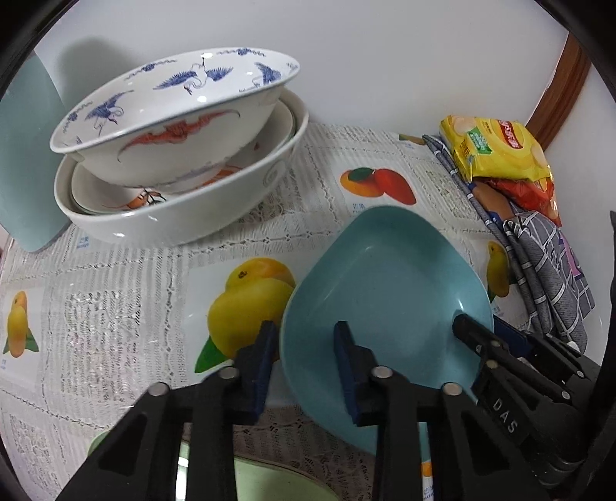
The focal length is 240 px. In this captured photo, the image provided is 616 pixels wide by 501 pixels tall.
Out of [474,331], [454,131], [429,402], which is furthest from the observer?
[454,131]

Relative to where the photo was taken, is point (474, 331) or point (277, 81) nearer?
point (277, 81)

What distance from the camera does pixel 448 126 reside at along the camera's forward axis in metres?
0.24

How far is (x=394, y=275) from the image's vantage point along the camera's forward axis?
5.59 inches

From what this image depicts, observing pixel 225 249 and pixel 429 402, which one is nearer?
pixel 429 402

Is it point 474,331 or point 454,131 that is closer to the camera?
point 474,331

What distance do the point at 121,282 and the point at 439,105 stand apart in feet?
1.46

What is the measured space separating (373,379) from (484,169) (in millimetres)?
295

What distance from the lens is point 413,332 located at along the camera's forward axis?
13.5 cm

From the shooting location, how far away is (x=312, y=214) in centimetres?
17.7

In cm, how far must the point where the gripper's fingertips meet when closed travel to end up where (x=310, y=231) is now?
7.3

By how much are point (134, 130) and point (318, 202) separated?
0.14 metres

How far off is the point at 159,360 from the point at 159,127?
0.12 metres

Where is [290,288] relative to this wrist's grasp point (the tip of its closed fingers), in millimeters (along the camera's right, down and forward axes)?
(-8, -23, 8)

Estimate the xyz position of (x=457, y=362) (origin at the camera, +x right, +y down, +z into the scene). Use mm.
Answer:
(105, 65, 128)

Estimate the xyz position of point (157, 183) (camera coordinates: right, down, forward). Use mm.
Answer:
(-77, -45, 101)

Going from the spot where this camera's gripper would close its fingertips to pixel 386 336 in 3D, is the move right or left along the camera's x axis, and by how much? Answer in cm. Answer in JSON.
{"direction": "right", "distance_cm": 4.9}

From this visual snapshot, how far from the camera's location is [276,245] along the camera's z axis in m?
0.16

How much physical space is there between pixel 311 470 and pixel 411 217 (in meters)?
0.17

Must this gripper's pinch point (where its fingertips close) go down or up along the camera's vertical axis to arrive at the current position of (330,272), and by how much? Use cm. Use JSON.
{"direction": "up", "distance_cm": 3.3}

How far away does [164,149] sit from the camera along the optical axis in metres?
0.08

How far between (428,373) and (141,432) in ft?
0.51

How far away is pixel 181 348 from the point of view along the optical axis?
11.6 cm

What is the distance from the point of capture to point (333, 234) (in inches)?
6.72

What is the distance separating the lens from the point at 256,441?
103mm

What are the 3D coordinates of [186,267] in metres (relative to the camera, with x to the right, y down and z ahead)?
(-0.077, -0.001, 0.143)

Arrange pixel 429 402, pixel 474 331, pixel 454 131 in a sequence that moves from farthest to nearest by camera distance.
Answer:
pixel 454 131
pixel 474 331
pixel 429 402
